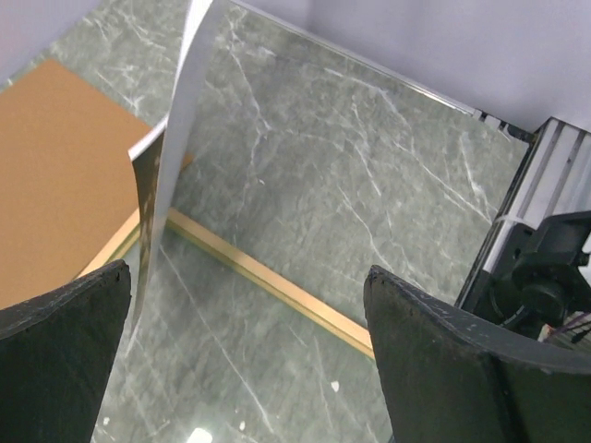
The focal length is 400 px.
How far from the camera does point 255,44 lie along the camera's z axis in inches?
24.89

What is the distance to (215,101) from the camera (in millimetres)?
579

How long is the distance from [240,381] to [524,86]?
54.9cm

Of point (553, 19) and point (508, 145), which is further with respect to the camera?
point (508, 145)

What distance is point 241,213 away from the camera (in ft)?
1.667

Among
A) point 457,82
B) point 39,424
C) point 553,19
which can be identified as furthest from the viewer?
point 457,82

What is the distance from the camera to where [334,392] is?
1.409ft

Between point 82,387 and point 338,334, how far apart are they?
36.8cm

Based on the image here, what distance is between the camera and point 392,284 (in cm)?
12.2

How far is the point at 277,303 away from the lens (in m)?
0.464

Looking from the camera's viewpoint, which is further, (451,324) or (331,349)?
(331,349)

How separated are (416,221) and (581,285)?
0.659 feet

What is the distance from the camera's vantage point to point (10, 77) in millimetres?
570

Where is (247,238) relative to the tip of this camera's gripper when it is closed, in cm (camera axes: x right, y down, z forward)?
(-4.2, 0.3, 34.6)

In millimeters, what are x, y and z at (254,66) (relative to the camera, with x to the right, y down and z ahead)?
(-64, -239, 613)

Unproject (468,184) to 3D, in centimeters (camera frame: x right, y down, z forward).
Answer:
(23.0, -5.0, 55.2)

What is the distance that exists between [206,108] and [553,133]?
499 mm

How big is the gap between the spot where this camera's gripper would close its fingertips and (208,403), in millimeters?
327

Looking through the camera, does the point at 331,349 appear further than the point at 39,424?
Yes

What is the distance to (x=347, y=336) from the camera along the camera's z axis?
17.51 inches

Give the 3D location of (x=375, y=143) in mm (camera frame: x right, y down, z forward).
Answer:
(110, -109, 568)

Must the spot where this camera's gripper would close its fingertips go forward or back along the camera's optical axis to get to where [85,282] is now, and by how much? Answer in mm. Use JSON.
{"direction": "back", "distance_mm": 36}

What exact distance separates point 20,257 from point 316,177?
384 mm

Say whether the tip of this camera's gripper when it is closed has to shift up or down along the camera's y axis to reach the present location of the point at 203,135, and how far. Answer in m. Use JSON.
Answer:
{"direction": "up", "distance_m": 0.140}

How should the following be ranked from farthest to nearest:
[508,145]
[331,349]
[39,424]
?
1. [508,145]
2. [331,349]
3. [39,424]

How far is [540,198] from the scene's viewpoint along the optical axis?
54.7cm

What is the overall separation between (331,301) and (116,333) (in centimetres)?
35.9
